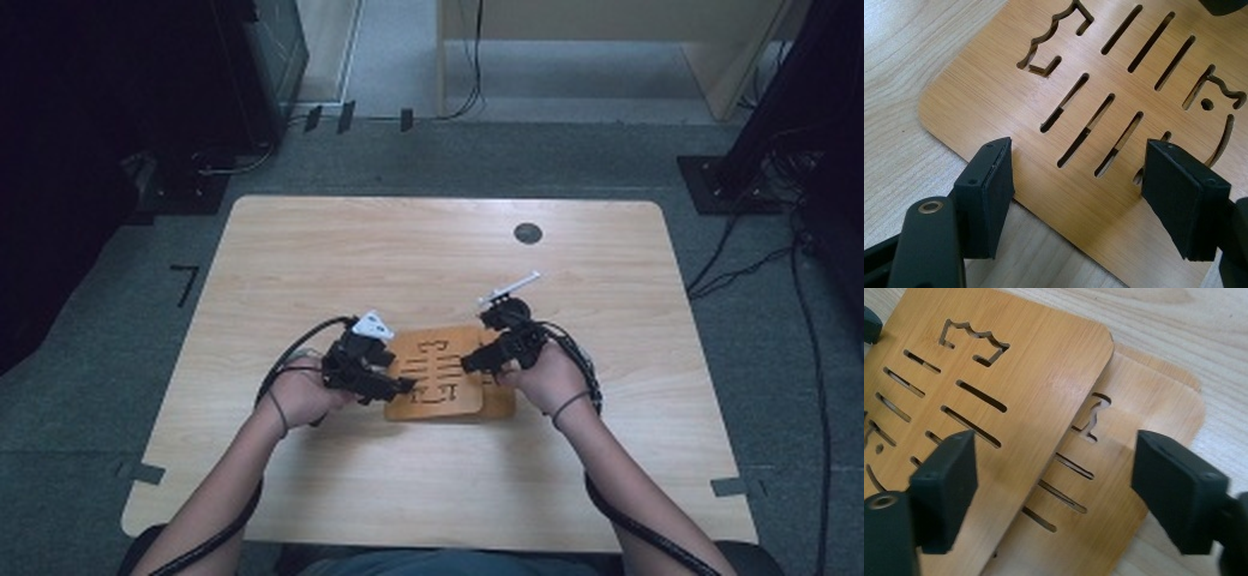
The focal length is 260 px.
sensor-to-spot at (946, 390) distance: 12.6 cm.
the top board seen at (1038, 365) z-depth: 11.3 cm.
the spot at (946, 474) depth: 6.4 cm.
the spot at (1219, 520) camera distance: 6.8 cm.
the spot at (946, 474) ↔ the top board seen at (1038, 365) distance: 6.7 cm.
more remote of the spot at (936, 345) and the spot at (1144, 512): The spot at (936, 345).
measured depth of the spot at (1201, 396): 12.8 cm.
